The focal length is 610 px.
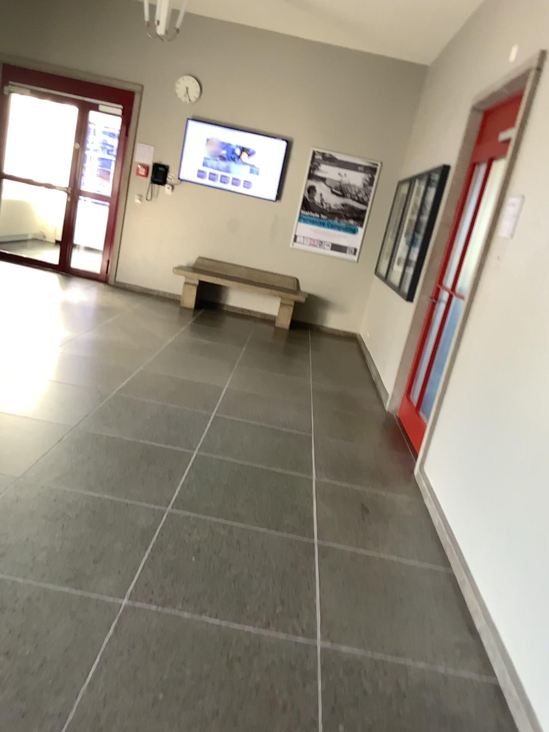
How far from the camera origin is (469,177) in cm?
425

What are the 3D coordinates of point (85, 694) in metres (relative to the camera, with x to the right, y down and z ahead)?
(-0.53, 0.93, 1.71)

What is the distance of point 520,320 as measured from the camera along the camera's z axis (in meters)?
2.71

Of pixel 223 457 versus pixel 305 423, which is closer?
pixel 223 457

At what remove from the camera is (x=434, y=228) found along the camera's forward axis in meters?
4.91

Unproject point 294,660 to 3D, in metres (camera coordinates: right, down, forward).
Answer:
(0.06, 0.98, 2.01)

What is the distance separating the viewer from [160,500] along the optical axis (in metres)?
2.83

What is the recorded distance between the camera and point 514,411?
255 cm

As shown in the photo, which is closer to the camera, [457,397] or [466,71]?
[457,397]

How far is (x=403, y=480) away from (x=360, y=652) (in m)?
1.67

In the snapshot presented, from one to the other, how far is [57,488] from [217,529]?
0.74m

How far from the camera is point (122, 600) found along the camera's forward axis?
211cm

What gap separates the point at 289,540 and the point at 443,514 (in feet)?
2.96

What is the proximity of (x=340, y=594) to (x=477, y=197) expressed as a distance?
110 inches

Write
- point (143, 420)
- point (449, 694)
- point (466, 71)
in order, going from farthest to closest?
point (466, 71) > point (143, 420) > point (449, 694)

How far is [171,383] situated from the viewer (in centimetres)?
455

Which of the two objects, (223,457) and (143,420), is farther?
(143,420)

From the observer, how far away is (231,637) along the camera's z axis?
2.05 meters

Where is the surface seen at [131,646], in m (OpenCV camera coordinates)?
(-0.45, 0.89, 1.91)

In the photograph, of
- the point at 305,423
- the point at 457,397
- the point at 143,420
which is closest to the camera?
the point at 457,397

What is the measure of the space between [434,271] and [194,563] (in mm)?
3111

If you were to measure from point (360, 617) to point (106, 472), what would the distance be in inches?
55.5

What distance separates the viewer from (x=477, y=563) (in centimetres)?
258
